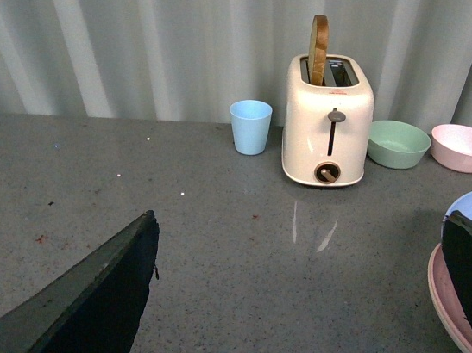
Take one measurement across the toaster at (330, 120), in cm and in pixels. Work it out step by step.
Actual size ≈ 12.6 cm
Edge pixels: (286, 117), (370, 124)
Size in pixels = √((370 − 286)² + (124 − 117)²) = 84 px
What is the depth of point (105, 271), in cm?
7.2
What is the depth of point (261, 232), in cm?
48.6
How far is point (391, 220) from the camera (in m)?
0.514
